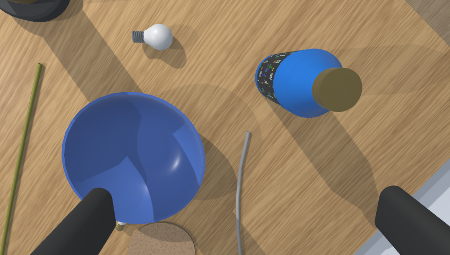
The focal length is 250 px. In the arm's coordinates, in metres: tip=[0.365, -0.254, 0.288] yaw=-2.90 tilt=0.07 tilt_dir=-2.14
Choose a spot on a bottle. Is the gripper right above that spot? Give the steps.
Bottle: at (308, 82)
Going straight down, the gripper lands at: (221, 107)
Offset right in the picture ≈ 0.060 m
Offset up in the picture ≈ 0.043 m
Picture right, in the arm's axes = (cos(yaw), sin(yaw)) = (cos(-2.90), sin(-2.90)) = (-0.971, -0.239)
Picture up, in the arm's axes = (-sin(yaw), cos(yaw)) = (0.239, -0.971)
Move = offset right · picture right + offset up · picture up = 0.060 · (-0.971, -0.239) + 0.043 · (0.239, -0.971) = (-0.048, -0.056) m
Target = tip + move = (0.365, -0.254) + (-0.048, -0.056) = (0.317, -0.310) m
Length of the move = √((-0.048)² + (-0.056)²) = 0.074 m
Lined up (within 0.02 m)? 0.074 ≥ 0.02, so no
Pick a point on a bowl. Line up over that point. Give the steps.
Bowl: at (135, 155)
Going straight down, the gripper lands at: (221, 107)
Offset right in the picture ≈ -0.120 m
Offset up in the picture ≈ -0.065 m
Picture right, in the arm's axes = (cos(yaw), sin(yaw)) = (cos(-2.90), sin(-2.90)) = (-0.971, -0.239)
Picture up, in the arm's axes = (-sin(yaw), cos(yaw)) = (0.239, -0.971)
Move = offset right · picture right + offset up · picture up = -0.120 · (-0.971, -0.239) + (-0.065) · (0.239, -0.971) = (0.101, 0.092) m
Target = tip + move = (0.365, -0.254) + (0.101, 0.092) = (0.466, -0.162) m
Length of the move = √(0.101² + 0.092²) = 0.137 m
Lined up to begin with (within 0.02 m)? 0.137 ≥ 0.02, so no
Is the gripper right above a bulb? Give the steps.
Bulb: at (154, 36)
Going straight down, the gripper lands at: (221, 107)
Offset right in the picture ≈ -0.076 m
Offset up in the picture ≈ 0.088 m
Picture right, in the arm's axes = (cos(yaw), sin(yaw)) = (cos(-2.90), sin(-2.90)) = (-0.971, -0.239)
Picture up, in the arm's axes = (-sin(yaw), cos(yaw)) = (0.239, -0.971)
Move = offset right · picture right + offset up · picture up = -0.076 · (-0.971, -0.239) + 0.088 · (0.239, -0.971) = (0.095, -0.067) m
Target = tip + move = (0.365, -0.254) + (0.095, -0.067) = (0.460, -0.321) m
Length of the move = √(0.095² + (-0.067)²) = 0.116 m
Lined up (within 0.02 m)? 0.116 ≥ 0.02, so no
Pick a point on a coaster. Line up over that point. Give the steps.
Coaster: at (161, 240)
Going straight down, the gripper lands at: (221, 107)
Offset right in the picture ≈ -0.093 m
Offset up in the picture ≈ -0.202 m
Picture right, in the arm's axes = (cos(yaw), sin(yaw)) = (cos(-2.90), sin(-2.90)) = (-0.971, -0.239)
Picture up, in the arm's axes = (-sin(yaw), cos(yaw)) = (0.239, -0.971)
Move = offset right · picture right + offset up · picture up = -0.093 · (-0.971, -0.239) + (-0.202) · (0.239, -0.971) = (0.042, 0.218) m
Target = tip + move = (0.365, -0.254) + (0.042, 0.218) = (0.407, -0.036) m
Length of the move = √(0.042² + 0.218²) = 0.222 m
Lined up to begin with (within 0.02 m)? 0.222 ≥ 0.02, so no
